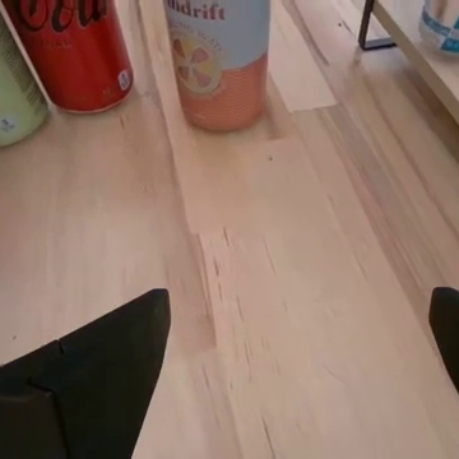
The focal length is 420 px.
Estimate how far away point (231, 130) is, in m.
0.308
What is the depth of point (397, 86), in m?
0.344
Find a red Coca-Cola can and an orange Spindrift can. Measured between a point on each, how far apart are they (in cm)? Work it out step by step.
Red Coca-Cola can: pixel (69, 31), depth ≈ 25.5 cm
Orange Spindrift can: pixel (219, 27), depth ≈ 23.6 cm
Gap across the image ≈ 9.6 cm
Depth gap = 25.5 - 23.6 = 1.9 cm
Distance = √(gap across the image² + depth gap²) = √(9.6² + 1.9²) = 9.8 cm
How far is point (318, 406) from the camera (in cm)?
20.5
